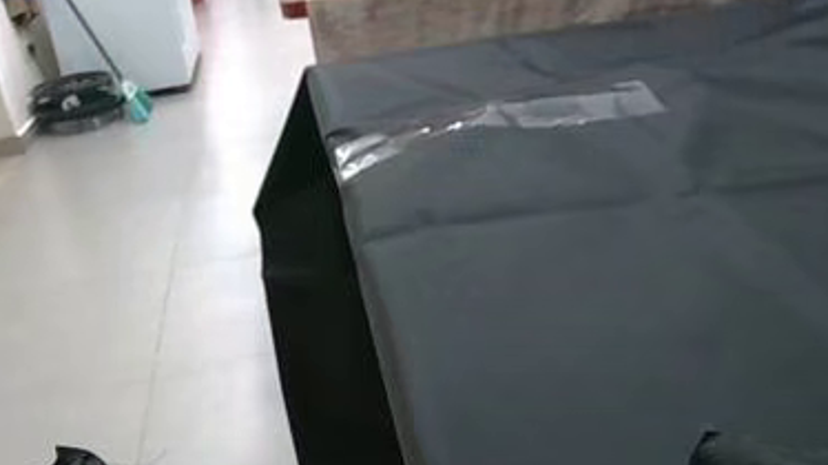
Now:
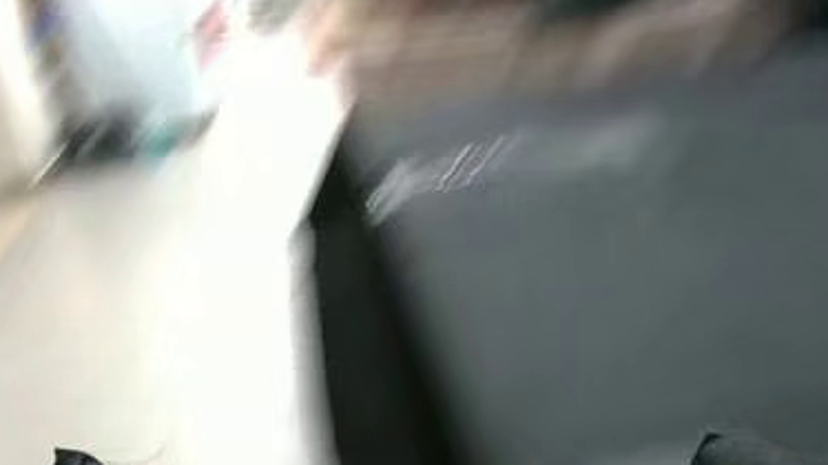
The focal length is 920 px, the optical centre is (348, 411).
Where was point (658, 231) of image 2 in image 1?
[664, 220]
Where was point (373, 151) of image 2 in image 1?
[329, 118]
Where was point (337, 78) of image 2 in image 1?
[308, 34]
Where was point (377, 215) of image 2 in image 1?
[325, 198]
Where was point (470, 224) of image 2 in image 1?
[433, 211]
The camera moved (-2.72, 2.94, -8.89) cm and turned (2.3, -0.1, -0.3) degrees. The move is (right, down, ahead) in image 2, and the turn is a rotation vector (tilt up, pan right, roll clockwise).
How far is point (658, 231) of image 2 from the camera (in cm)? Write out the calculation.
In image 1: (664, 220)
Lens distortion: small
With the camera's turn undone = (664, 220) rotated by (-2.3, 0.1, 0.3) degrees = (664, 260)
Disparity in y = 260 - 231 = 29 px
Pixels from centre = 260 - 411 = -151 px
Depth = (focal length × move down - pixels from centre × move ahead) / disparity = (920 × 2.94 - (-151) × (-8.89)) / 29 = (2704.8 - 1342.39) / 29 = 1362.41 / 29 = 47.0 cm
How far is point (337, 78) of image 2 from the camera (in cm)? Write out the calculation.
In image 1: (308, 34)
Lens distortion: small
With the camera's turn undone = (308, 34) rotated by (-2.3, 0.1, 0.3) degrees = (312, 76)
Disparity in x = 312 - 337 = -25 px
Pixels from centre = 312 - 348 = -36 px
Depth = (focal length × move right - pixels from centre × move ahead) / disparity = (920 × (-2.72) - (-36) × (-8.89)) / (-25) = (-2502.4 - 320.04) / (-25) = -2822.44 / (-25) = 112.9 cm
